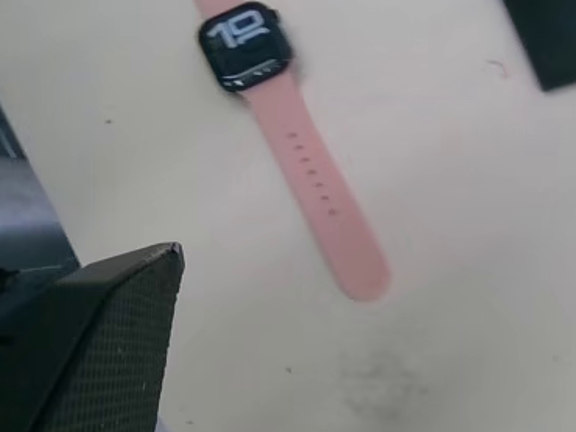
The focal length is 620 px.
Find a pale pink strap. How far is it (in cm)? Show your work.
Pixel: (337, 222)
Endpoints: (297, 201), (343, 178)
Apparent size = √((343 − 297)² + (201 − 178)²) = 51 px
Real size ≈ 2.0 cm
Distance from the camera = focal length × real size / apparent size = 620 × 2.0 / 51 = 24.3 cm
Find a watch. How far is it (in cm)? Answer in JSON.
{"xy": [243, 42], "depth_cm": 26.5}
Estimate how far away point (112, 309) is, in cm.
7.5
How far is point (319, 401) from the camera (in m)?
0.214
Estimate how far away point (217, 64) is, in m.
0.264
